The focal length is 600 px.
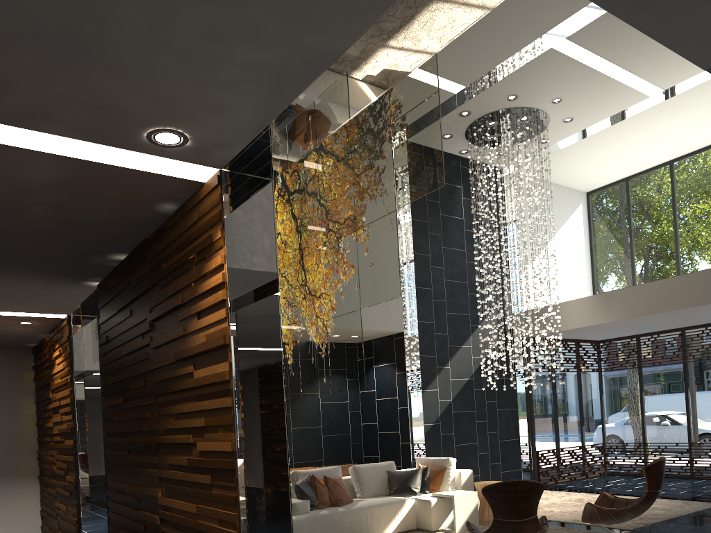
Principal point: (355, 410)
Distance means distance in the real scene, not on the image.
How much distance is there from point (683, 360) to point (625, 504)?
6342mm

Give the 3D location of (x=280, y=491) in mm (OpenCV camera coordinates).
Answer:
(-411, 444, 3264)

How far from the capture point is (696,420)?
432 inches

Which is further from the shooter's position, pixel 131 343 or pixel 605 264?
pixel 605 264

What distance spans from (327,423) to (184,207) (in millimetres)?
6755

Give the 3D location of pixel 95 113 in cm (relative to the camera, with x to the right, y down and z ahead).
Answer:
(-110, -126, 254)

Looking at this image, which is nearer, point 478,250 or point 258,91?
point 258,91

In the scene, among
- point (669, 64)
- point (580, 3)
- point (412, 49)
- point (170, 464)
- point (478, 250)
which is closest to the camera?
point (412, 49)

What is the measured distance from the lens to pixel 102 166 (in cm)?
305

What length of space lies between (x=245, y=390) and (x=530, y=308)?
688cm

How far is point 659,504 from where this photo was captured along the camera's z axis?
843 cm

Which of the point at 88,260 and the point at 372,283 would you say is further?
the point at 88,260

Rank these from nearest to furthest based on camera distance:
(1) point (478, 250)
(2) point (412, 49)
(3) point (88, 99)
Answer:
(2) point (412, 49)
(3) point (88, 99)
(1) point (478, 250)

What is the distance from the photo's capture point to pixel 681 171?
11.0m

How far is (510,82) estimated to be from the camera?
27.0 ft

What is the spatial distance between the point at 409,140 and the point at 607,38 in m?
5.34

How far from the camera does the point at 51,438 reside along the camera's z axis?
310 inches

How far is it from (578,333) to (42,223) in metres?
9.48

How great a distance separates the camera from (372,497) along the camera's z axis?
7.78 meters

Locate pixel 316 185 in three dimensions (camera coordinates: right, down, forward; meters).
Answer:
(-0.30, -1.75, 4.67)

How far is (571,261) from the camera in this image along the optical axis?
39.9 feet

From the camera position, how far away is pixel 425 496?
755cm

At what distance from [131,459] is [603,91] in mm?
8227
